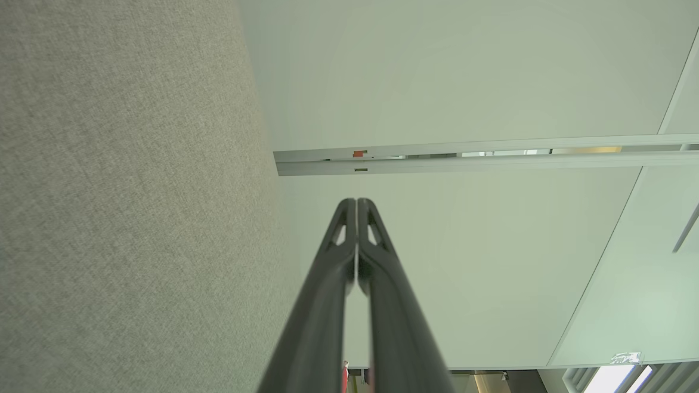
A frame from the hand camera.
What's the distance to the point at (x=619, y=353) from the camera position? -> 44.6 in
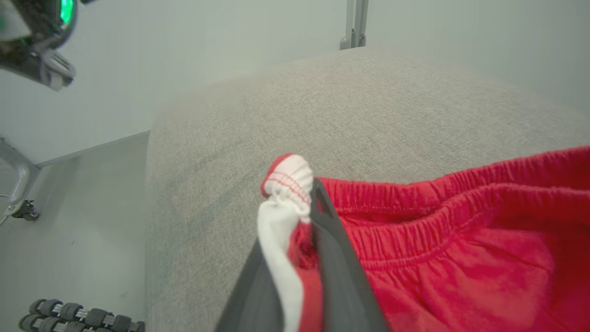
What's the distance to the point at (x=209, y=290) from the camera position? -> 5.8 in
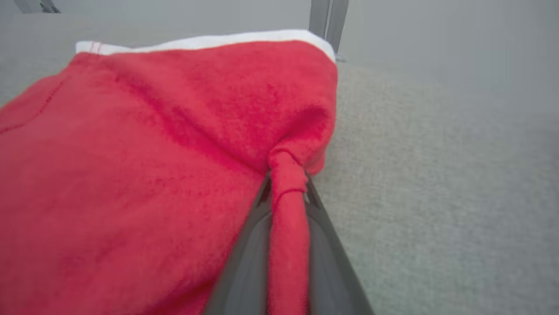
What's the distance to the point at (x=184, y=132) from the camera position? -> 4.4 in
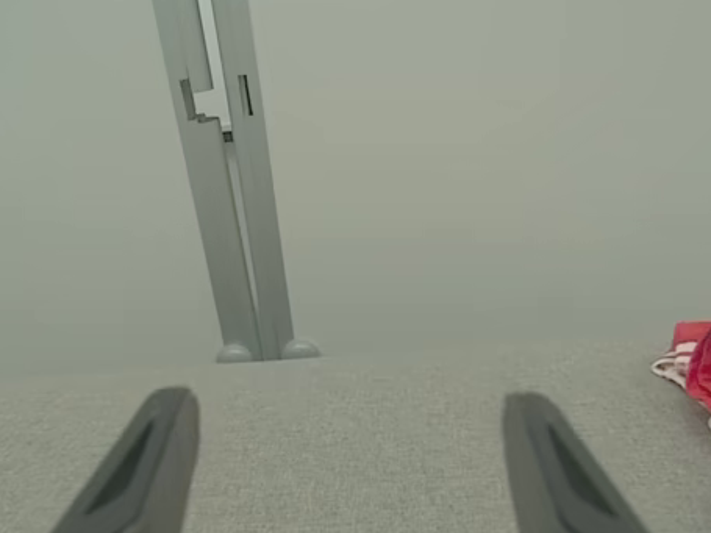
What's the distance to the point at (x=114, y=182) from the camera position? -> 29.1 in
